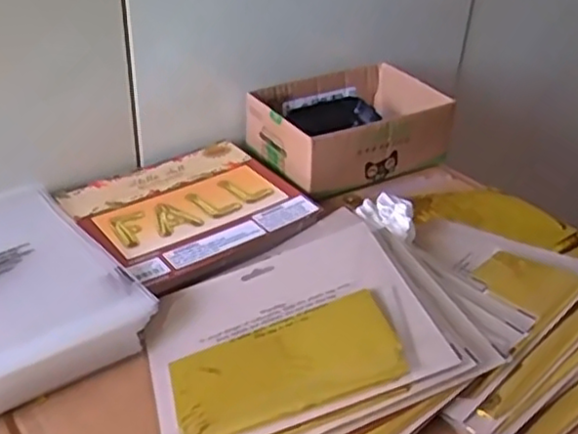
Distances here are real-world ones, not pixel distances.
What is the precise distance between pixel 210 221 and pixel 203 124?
0.199m

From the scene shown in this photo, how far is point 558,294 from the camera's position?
1.730ft

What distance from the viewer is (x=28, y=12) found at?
0.628 m

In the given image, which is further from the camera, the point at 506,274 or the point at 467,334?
the point at 506,274

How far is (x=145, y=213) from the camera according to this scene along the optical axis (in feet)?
2.047

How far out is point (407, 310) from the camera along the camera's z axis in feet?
1.591

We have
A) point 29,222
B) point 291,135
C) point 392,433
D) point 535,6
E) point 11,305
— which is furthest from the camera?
point 535,6

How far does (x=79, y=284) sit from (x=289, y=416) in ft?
0.666

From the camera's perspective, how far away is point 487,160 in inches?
69.53

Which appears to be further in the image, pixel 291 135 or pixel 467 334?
pixel 291 135

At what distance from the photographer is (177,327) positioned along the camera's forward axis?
51.5cm

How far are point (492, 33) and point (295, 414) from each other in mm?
1266

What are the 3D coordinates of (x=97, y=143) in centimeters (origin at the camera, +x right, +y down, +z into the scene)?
(-19.6, -7.5, 69.9)

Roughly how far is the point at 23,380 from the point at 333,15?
681mm

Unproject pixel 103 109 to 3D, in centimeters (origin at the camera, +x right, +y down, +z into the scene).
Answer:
(-18.7, -10.8, 68.8)

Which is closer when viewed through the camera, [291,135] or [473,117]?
[291,135]

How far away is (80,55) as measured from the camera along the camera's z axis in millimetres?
660

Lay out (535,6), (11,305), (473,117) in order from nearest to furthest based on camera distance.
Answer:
(11,305), (535,6), (473,117)

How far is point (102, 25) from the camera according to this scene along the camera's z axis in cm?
64.2

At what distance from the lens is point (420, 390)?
43.9cm

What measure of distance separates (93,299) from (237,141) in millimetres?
315

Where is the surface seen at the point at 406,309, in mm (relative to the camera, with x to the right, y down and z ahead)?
(82, 65, 486)

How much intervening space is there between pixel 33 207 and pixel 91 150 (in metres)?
0.110
